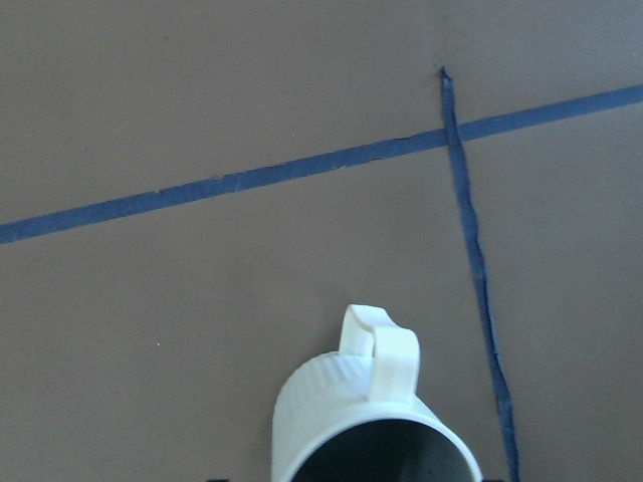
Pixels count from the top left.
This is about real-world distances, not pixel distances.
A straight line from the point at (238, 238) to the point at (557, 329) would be 197mm long.
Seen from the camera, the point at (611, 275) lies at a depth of 284mm.
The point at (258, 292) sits 260mm from the camera.
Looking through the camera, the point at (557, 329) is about 282mm away.
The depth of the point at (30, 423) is 249mm.
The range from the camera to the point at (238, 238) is 257mm.
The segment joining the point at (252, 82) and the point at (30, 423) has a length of 218mm.
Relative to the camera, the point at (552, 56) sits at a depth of 273mm.
